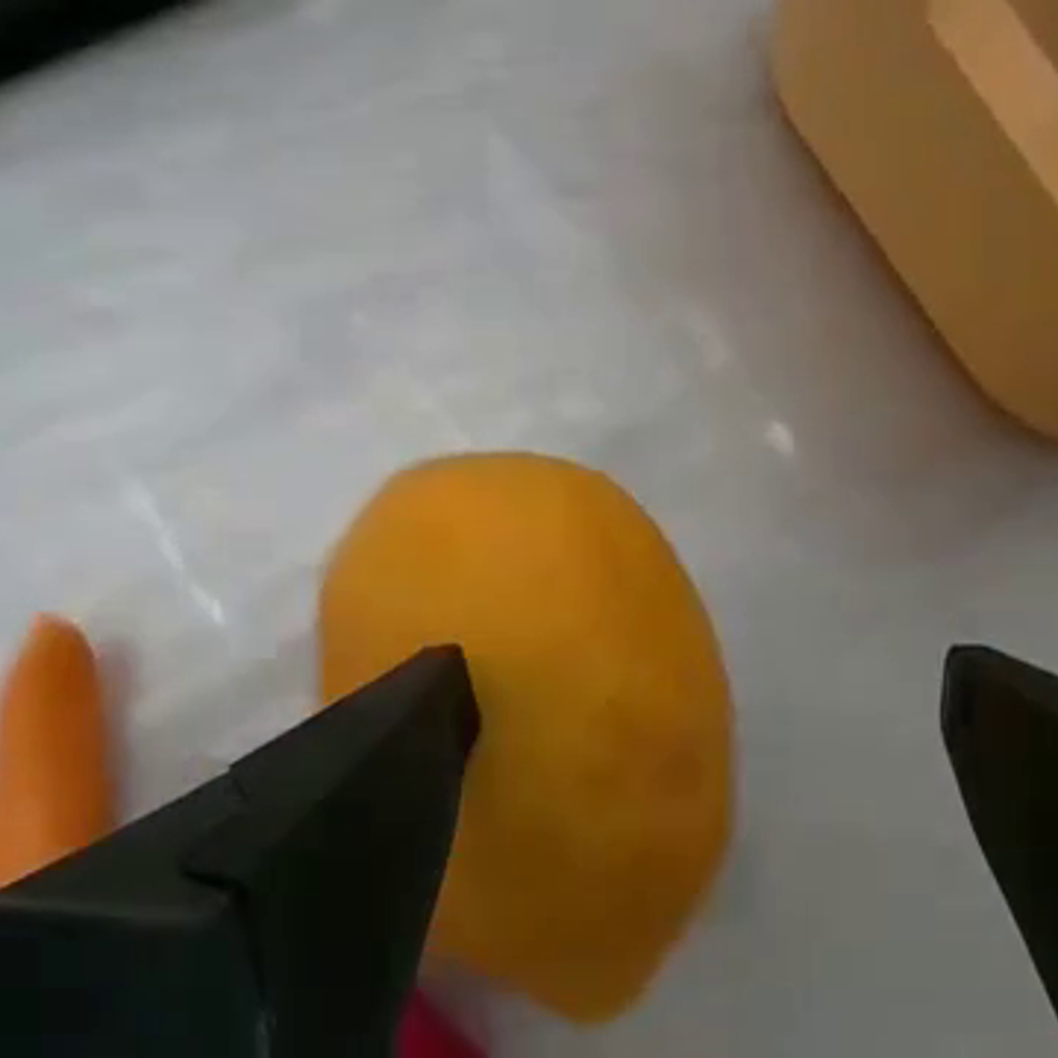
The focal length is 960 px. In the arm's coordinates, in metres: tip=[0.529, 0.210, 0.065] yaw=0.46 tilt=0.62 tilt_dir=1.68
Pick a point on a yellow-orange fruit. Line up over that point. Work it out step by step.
Yellow-orange fruit: at (527, 706)
Spot straight below the gripper: (697, 705)
Gap right in the image: about -0.021 m
Gap up in the image: about -0.001 m
Image right, in the arm's axes = (cos(yaw), sin(yaw)) = (cos(0.46), sin(0.46)) = (0.896, 0.444)
Image up, in the arm's axes = (-sin(yaw), cos(yaw)) = (-0.444, 0.896)
Move = gap right * image right + gap up * image up = -0.021 * (0.896, 0.444) + (-0.001) * (-0.444, 0.896) = (-0.018, -0.010) m
New position = tip + move = (0.529, 0.210) + (-0.018, -0.010) = (0.511, 0.200) m
Distance to move = sqrt((-0.018)^2 + (-0.010)^2) = 0.021 m
Already lined up (within 0.02 m)? 0.021 >= 0.02, so no
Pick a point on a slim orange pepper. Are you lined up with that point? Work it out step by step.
Slim orange pepper: at (39, 747)
Spot straight below the gripper: (697, 705)
Gap right in the image: about -0.080 m
Gap up in the image: about -0.005 m
Image right, in the arm's axes = (cos(yaw), sin(yaw)) = (cos(0.46), sin(0.46)) = (0.896, 0.444)
Image up, in the arm's axes = (-sin(yaw), cos(yaw)) = (-0.444, 0.896)
Move = gap right * image right + gap up * image up = -0.080 * (0.896, 0.444) + (-0.005) * (-0.444, 0.896) = (-0.069, -0.040) m
New position = tip + move = (0.529, 0.210) + (-0.069, -0.040) = (0.460, 0.170) m
Distance to move = sqrt((-0.069)^2 + (-0.040)^2) = 0.080 m
Lined up (within 0.02 m)? 0.080 >= 0.02, so no
